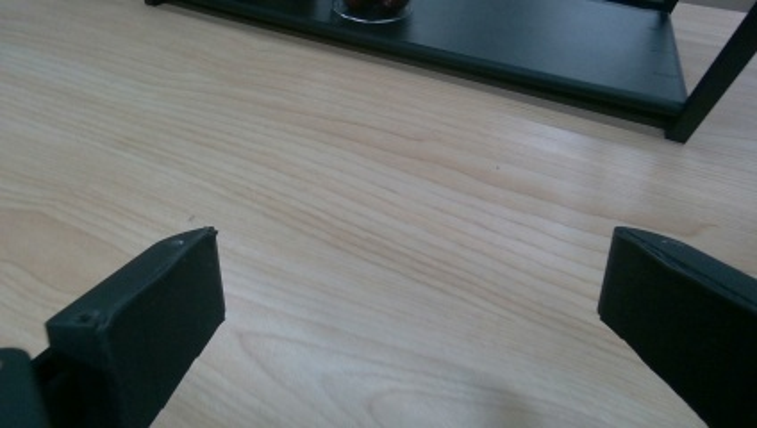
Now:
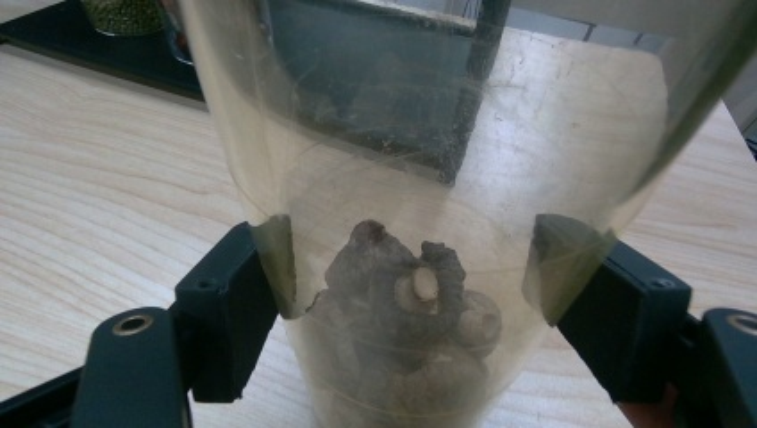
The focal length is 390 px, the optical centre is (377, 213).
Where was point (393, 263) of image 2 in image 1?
out of view
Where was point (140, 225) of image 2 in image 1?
[365, 167]
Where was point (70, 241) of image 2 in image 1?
[299, 179]
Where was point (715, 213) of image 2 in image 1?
out of view
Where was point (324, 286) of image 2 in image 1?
out of view
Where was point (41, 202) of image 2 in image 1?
[255, 141]
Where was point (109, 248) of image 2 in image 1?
[344, 188]
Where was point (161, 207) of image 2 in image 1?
[380, 151]
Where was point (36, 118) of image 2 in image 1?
[219, 66]
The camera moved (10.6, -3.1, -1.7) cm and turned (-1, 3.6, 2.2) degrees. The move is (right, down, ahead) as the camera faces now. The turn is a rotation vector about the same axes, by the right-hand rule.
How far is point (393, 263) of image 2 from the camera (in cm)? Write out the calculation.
Match in image 1: out of view, so can't triangulate
Estimated depth: about 5.7 cm
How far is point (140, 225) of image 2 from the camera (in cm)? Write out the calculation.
Match in image 1: (365, 167)
Lens distortion: small
With the camera's turn undone = (365, 167) rotated by (1, -3.6, -2.2) degrees = (338, 161)
Parallax in x = 338 - 140 = 198 px
Pixels from centre = 338 - 377 = -39 px
Depth = (focal length * move right - pixels from centre * move ahead) / parallax = (390 * 10.6 - (-39) * (-1.7)) / 198 = (4134 - 66.3) / 198 = 4067.7 / 198 = 20.5 cm
